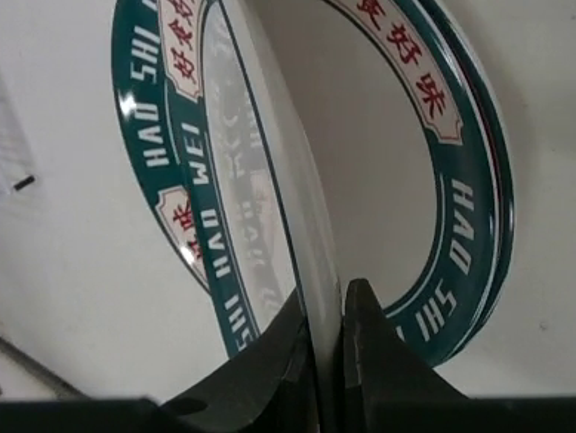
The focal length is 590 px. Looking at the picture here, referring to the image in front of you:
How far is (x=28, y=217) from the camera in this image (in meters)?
0.467

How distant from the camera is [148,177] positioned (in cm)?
27.1

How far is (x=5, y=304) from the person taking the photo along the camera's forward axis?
62.4 cm

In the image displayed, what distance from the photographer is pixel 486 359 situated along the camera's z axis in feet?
0.696

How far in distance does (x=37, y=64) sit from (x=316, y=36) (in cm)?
22.0

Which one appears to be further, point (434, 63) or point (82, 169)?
point (82, 169)

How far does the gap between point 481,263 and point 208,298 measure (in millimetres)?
201

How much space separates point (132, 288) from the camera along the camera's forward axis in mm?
397

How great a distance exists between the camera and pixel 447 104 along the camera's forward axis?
0.499 feet

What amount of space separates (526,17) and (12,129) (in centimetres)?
36.2

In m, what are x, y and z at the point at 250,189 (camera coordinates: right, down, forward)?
(-0.013, -0.010, 0.209)

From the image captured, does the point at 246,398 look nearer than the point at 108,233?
Yes

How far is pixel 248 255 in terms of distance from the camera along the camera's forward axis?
0.224m

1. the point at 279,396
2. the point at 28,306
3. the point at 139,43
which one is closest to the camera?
the point at 279,396

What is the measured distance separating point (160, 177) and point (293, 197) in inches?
6.26

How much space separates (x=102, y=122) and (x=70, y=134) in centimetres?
4.3

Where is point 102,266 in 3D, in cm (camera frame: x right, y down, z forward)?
(-12.4, 3.4, 41.3)

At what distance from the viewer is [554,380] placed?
195mm

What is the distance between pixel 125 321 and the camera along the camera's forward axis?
0.430 metres

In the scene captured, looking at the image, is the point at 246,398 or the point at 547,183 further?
the point at 547,183

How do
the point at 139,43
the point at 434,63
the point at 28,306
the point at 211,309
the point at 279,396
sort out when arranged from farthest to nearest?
the point at 28,306 → the point at 211,309 → the point at 139,43 → the point at 434,63 → the point at 279,396

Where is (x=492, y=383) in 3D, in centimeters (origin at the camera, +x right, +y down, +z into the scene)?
(7.7, 6.3, 21.5)

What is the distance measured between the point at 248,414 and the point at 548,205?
0.132 m
